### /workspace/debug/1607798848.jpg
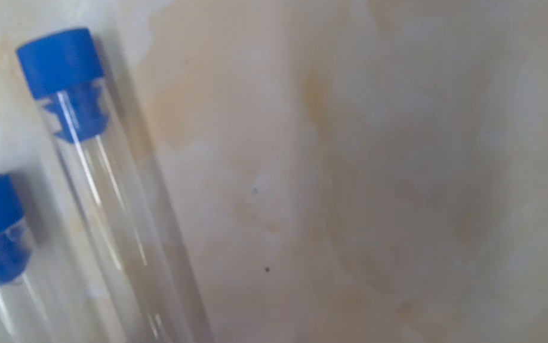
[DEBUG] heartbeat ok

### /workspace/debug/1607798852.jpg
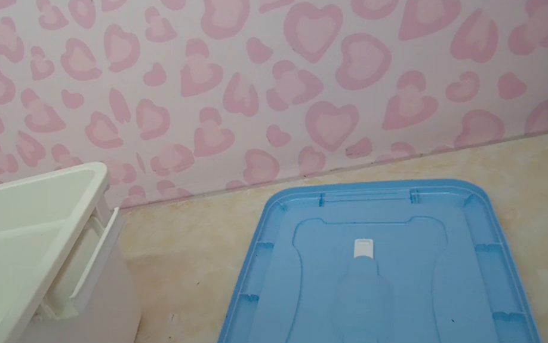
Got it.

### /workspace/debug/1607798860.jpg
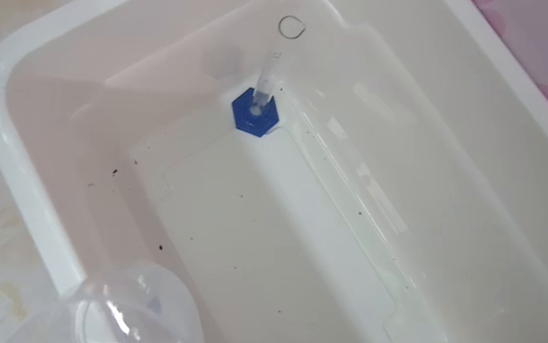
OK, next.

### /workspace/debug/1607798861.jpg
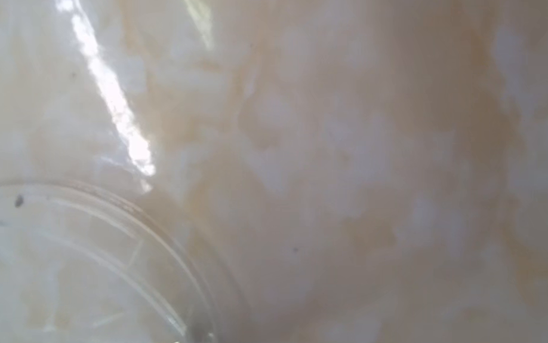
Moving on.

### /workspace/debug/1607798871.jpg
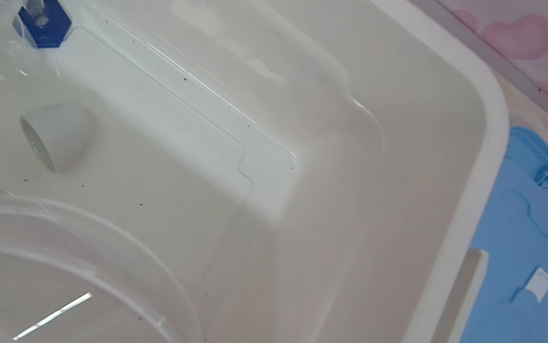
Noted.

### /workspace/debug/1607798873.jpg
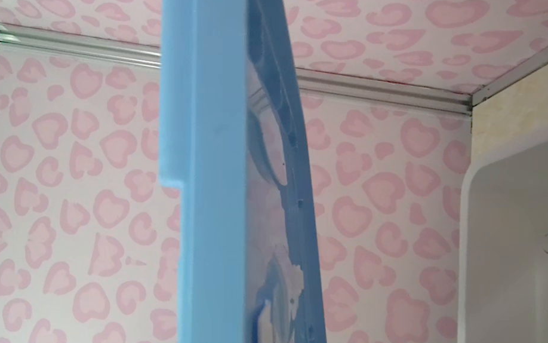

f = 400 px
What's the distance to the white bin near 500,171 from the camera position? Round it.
Approximately 39 cm
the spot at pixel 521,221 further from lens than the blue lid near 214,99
Yes
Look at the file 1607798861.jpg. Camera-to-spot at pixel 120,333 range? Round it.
Approximately 10 cm
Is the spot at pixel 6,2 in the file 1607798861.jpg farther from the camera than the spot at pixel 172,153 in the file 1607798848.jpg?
No
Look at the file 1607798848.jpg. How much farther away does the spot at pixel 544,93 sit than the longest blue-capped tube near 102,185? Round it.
Approximately 3 cm
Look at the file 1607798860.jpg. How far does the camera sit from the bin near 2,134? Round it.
Approximately 15 cm
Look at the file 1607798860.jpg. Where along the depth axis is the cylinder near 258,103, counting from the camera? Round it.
Approximately 36 cm
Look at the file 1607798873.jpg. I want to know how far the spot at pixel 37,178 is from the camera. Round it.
Approximately 74 cm
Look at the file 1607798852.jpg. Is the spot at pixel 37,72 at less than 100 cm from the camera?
Yes
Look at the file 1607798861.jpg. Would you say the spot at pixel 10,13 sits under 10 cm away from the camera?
Yes
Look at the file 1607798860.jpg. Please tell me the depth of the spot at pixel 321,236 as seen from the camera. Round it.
Approximately 36 cm
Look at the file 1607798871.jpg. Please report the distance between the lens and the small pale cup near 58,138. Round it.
Approximately 28 cm
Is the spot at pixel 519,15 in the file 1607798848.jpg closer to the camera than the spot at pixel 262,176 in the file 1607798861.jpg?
No
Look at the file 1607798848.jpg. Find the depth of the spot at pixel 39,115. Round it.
Approximately 8 cm
